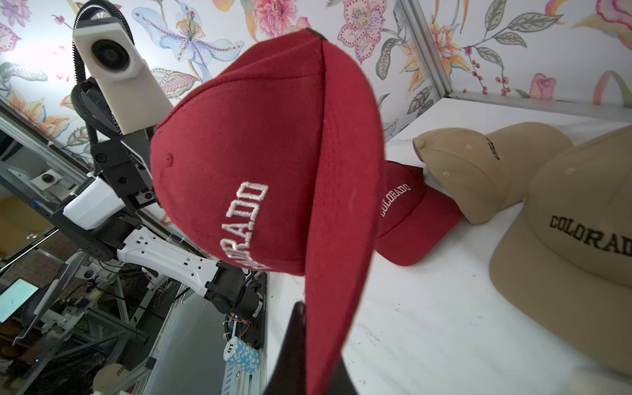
Q1. How much more distant from the viewpoint is the point at column 445, row 139 than the point at column 457, row 290? Give it in centimetres. Leave out the unit.
A1. 5.5

Q2. Note to self: check how much farther the point at column 458, row 25 is from the camera than the point at column 382, row 361. Give it in centimetres. Leave out the unit.
A2. 21.7

Q3. The point at column 456, row 198 vs the point at column 505, row 90, which is nearer the lens?
A3. point at column 456, row 198

